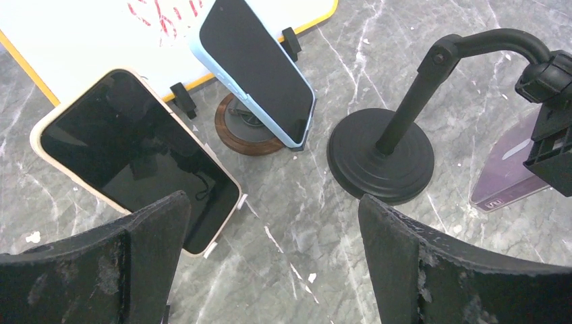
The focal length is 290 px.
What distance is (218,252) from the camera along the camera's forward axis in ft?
0.878

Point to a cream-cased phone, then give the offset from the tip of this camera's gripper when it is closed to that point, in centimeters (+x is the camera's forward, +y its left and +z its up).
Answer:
[135, 159], offset (4.7, 9.6, 2.0)

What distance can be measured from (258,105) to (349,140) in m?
0.110

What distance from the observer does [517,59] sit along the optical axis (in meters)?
0.393

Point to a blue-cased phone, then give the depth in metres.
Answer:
(260, 67), 0.255 metres

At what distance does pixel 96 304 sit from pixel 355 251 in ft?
0.757

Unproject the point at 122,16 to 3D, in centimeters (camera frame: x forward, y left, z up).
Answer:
(27.4, 15.5, 14.0)

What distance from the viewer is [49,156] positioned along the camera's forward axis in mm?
160

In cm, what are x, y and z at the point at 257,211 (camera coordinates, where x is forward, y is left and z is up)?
(28.6, 2.7, -4.7)

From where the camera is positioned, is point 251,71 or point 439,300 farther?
point 251,71

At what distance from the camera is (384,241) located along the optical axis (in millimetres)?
110

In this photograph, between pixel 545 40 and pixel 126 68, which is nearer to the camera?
pixel 126 68

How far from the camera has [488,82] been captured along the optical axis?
37.2 centimetres

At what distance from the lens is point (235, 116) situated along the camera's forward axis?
1.059 feet

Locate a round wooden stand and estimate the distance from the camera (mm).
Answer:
(243, 138), 312 mm

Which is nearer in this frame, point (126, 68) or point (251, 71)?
point (126, 68)

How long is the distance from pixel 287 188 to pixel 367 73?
19.1 centimetres

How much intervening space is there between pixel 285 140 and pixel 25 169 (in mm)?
272

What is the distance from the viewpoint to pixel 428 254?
0.077m

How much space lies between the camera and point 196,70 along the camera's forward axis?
321 millimetres
